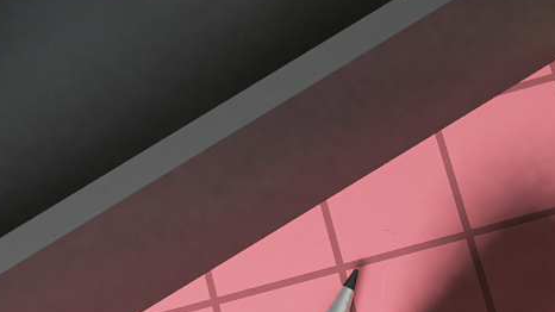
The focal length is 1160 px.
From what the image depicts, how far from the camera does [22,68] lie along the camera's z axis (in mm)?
483

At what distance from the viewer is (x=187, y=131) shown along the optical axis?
298 mm

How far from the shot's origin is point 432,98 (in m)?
0.397

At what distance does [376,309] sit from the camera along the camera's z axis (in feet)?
1.484

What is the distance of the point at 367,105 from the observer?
35.2cm

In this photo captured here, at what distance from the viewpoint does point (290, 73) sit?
298 mm
